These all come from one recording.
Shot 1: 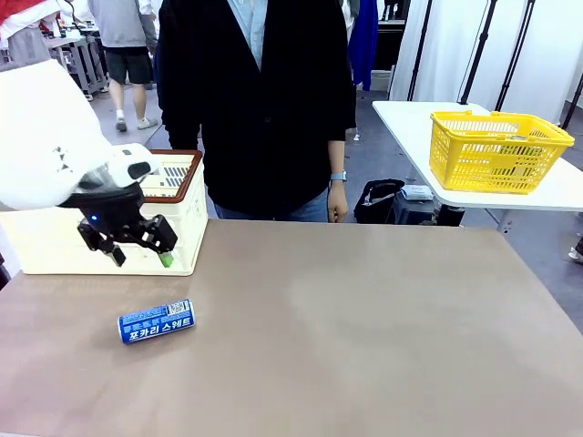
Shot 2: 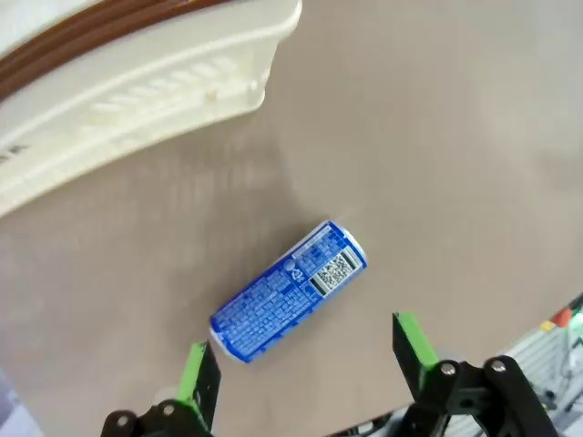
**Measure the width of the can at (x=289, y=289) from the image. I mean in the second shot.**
About 4.8 cm

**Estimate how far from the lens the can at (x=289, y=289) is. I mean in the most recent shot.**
About 24.3 cm

